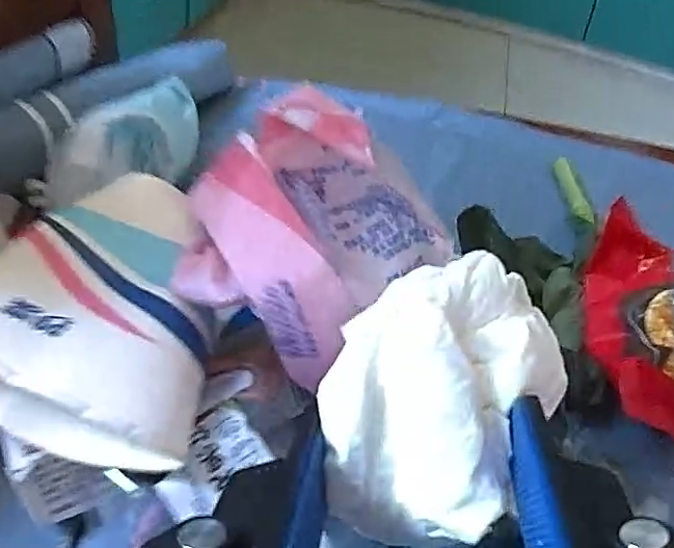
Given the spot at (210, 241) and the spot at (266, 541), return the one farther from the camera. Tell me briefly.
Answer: The spot at (210, 241) lies farther out.
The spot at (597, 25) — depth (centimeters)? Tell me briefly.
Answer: I'd say 138.7 centimeters.
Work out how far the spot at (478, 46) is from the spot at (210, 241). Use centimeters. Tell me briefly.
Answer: Approximately 139.0 centimeters.
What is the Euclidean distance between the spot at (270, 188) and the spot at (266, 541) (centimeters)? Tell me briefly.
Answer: ~10.5 centimeters
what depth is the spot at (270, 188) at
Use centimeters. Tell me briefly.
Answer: 16.6 centimeters from the camera.
